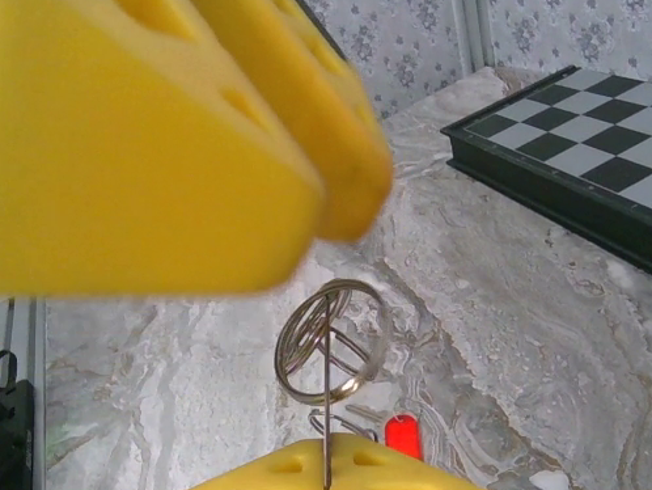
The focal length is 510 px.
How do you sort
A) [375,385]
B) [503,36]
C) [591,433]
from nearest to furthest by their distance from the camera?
[591,433] < [375,385] < [503,36]

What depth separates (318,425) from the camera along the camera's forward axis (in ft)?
1.131

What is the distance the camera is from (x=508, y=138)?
50.8cm

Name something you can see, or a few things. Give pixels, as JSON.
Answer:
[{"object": "small ring", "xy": [333, 333]}]

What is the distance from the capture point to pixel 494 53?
2.679ft

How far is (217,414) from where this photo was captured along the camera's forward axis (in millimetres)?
389

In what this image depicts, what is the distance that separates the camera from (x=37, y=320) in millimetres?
596

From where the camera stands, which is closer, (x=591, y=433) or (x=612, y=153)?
(x=591, y=433)

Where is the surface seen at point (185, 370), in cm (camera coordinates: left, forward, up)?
(12.4, 44.3, -11.0)

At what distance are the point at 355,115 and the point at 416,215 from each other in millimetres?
449

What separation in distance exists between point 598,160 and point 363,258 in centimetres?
22.0

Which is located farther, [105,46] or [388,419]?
[388,419]

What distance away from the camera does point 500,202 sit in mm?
499

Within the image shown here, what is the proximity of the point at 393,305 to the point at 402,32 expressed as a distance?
505mm

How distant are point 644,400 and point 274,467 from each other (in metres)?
0.298

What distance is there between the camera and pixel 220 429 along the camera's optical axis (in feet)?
1.236

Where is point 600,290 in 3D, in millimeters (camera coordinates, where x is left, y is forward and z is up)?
(-201, 373, -33)

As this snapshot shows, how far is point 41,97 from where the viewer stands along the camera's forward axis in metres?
0.041
